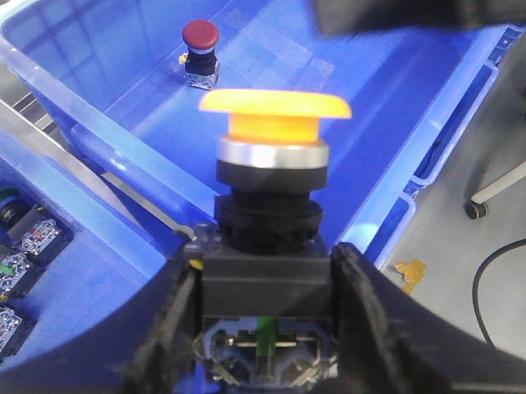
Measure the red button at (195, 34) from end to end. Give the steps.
True size ≈ 3.7 cm
Opposite edges: (182, 34), (219, 34)
Size in pixels = 219 - 182 = 37 px
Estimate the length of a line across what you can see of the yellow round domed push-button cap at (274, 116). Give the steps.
True size ≈ 1.3 cm
Opposite edges: (273, 144), (276, 90)
Size in pixels = √((276 - 273)² + (144 - 90)²) = 54 px
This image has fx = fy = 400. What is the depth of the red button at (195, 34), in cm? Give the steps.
Depth = focal length × true size / size in pixels = 400 × 3.7 / 37 = 40.0 cm
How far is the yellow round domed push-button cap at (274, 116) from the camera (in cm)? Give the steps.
Depth = focal length × true size / size in pixels = 400 × 1.3 / 54 = 9.6 cm
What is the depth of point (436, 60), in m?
0.52
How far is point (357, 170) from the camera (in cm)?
45.4
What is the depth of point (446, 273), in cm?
127.6
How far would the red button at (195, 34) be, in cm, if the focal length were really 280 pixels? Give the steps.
Depth = focal length × true size / size in pixels = 280 × 3.7 / 37 = 28.0 cm
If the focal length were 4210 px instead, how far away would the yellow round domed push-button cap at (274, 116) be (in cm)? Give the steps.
Depth = focal length × true size / size in pixels = 4210 × 1.3 / 54 = 101.4 cm
